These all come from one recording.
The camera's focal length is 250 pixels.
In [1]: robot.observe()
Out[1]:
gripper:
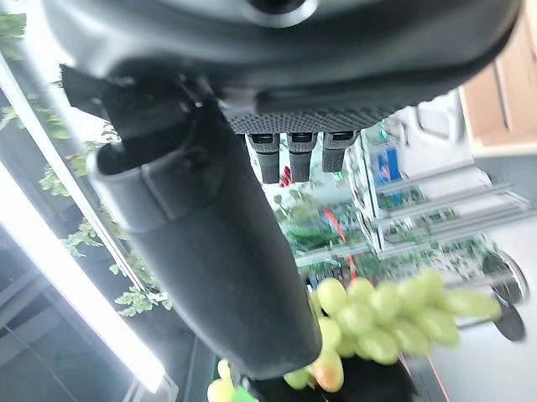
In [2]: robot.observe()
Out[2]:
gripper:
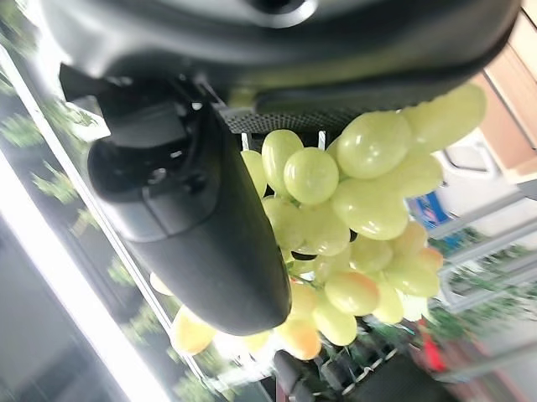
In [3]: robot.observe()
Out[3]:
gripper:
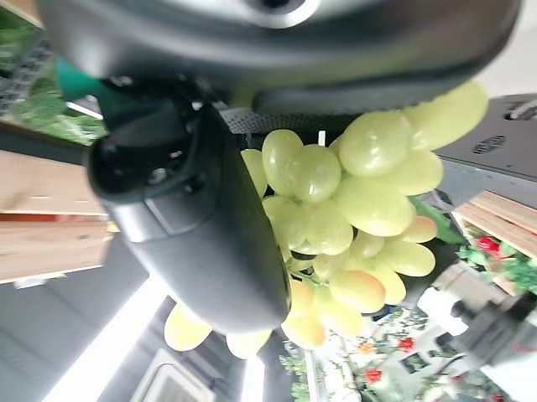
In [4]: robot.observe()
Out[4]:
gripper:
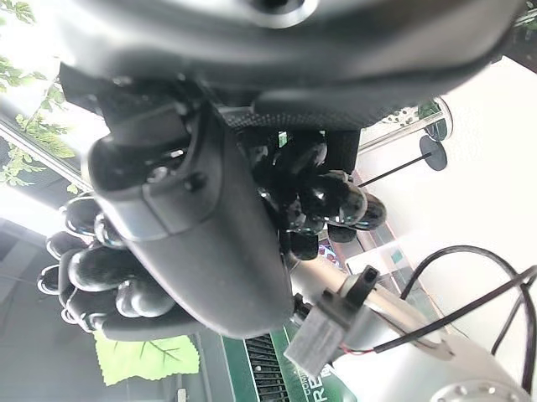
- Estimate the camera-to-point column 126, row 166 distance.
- 6.4 cm
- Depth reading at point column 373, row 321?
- 20.7 cm
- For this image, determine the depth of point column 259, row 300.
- 9.6 cm
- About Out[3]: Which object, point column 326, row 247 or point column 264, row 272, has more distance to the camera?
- point column 326, row 247
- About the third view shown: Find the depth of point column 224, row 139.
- 6.2 cm
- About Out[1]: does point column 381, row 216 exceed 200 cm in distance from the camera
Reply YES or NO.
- NO
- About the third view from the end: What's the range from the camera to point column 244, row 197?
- 6.8 cm
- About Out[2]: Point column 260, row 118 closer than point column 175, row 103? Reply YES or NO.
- NO
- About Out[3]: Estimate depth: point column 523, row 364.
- 21.3 cm
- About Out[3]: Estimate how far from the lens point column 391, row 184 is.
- 9.9 cm
